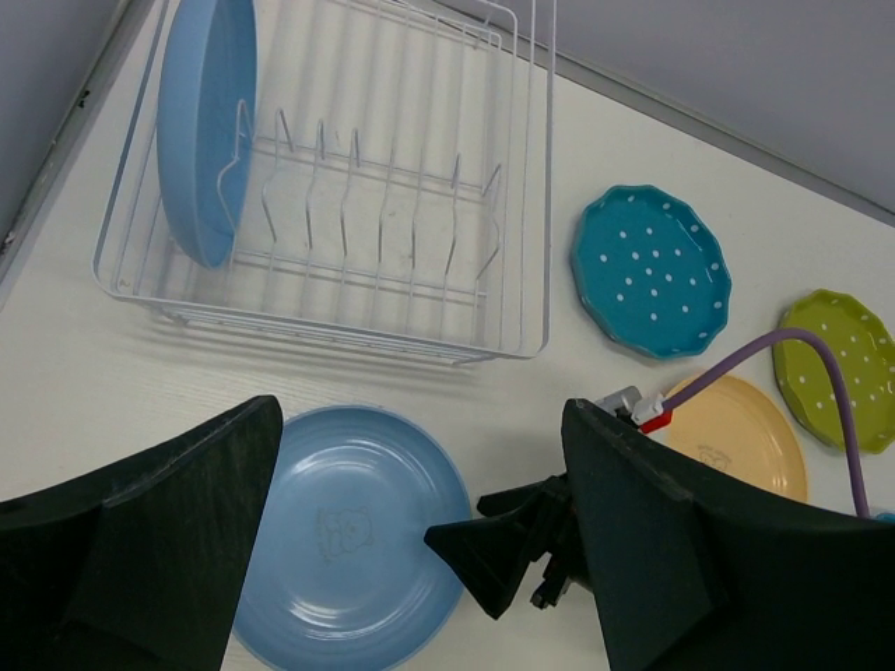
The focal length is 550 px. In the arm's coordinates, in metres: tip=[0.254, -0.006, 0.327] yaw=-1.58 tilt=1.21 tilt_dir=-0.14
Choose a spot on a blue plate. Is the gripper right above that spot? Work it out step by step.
Blue plate: pixel (346, 590)
Where the gripper would land: (308, 476)
Error right in the image ~ 0.035 m
Error up in the image ~ -0.085 m
Image right, in the arm's axes = (cos(yaw), sin(yaw)) = (cos(-1.58), sin(-1.58)) = (-0.009, -1.000)
Image up, in the arm's axes = (-sin(yaw), cos(yaw)) = (1.000, -0.009)
Move = error right * image right + error up * image up = 0.035 * (-0.009, -1.000) + (-0.085) * (1.000, -0.009) = (-0.085, -0.034) m
Goal = tip + move = (0.254, -0.006) + (-0.085, -0.034) = (0.169, -0.040) m
Length of the move = sqrt((-0.085)**2 + (-0.034)**2) = 0.092 m
Lined up (within 0.02 m)? 0.092 >= 0.02, so no
